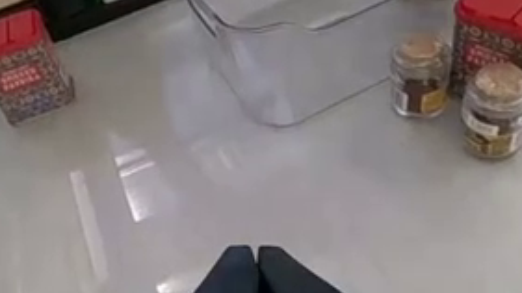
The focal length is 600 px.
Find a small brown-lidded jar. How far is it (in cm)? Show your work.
Location: (498, 99)
Edges: (496, 63), (496, 158)
Size in pixels = 158 − 63 = 95 px
Physical size ≈ 6.3 cm
Distance from the camera = focal length × physical size ÷ size in pixels = 600 × 6.3 ÷ 95 = 39.8 cm
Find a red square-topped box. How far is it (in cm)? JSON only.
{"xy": [515, 17], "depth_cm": 37.9}
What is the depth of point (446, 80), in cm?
43.2
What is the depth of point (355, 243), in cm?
39.7
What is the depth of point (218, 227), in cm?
43.0
